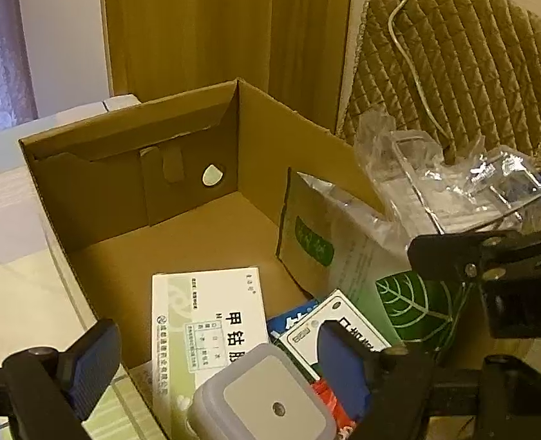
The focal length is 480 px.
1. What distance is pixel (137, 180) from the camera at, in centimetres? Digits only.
41.7
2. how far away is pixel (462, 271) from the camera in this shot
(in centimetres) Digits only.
16.4
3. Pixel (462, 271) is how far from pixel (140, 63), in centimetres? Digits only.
63.1
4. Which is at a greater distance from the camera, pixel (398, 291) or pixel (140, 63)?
pixel (140, 63)
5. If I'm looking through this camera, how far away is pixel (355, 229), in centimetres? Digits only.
32.2
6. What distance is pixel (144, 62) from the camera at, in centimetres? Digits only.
68.2
